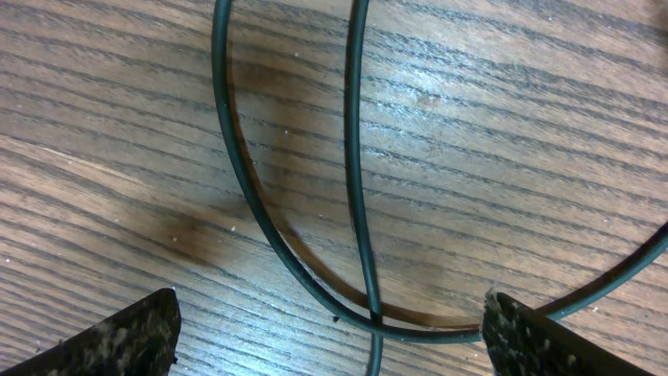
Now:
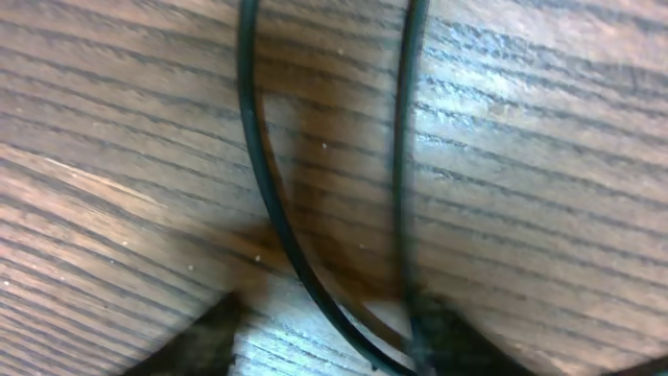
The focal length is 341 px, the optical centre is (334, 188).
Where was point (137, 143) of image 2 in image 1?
[126, 133]
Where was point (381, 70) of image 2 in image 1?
[331, 70]
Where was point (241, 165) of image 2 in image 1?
[217, 150]
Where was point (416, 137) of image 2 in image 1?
[361, 124]
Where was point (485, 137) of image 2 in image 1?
[416, 123]
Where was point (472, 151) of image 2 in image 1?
[406, 135]
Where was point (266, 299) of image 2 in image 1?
[241, 264]
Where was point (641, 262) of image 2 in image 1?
[542, 220]
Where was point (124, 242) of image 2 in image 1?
[116, 220]
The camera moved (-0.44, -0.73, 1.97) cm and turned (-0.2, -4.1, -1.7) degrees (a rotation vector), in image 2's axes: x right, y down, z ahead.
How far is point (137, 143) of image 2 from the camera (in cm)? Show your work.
Same point in image 1: (126, 133)
Lens distortion: small
Corrected for the turn = (126, 133) rotated by (0.2, 4.1, 1.7) degrees = (160, 128)
Parallax in x = 160 - 137 = 23 px
Pixels from centre = 160 - 334 = -174 px
Depth = (focal length * move right - pixels from centre * move ahead) / parallax = (341 * (-0.44) - (-174) * 1.97) / 23 = (-150.04 - (-342.78)) / 23 = 192.74 / 23 = 8.4 cm
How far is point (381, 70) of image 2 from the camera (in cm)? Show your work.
Same point in image 1: (331, 70)
Lens distortion: small
Corrected for the turn = (331, 70) rotated by (0.2, 4.1, 1.7) degrees = (359, 69)
Parallax in x = 359 - 381 = -22 px
Pixels from centre = 359 - 334 = 25 px
Depth = (focal length * move right - pixels from centre * move ahead) / parallax = (341 * (-0.44) - 25 * 1.97) / (-22) = (-150.04 - 49.25) / (-22) = -199.29 / (-22) = 9.1 cm
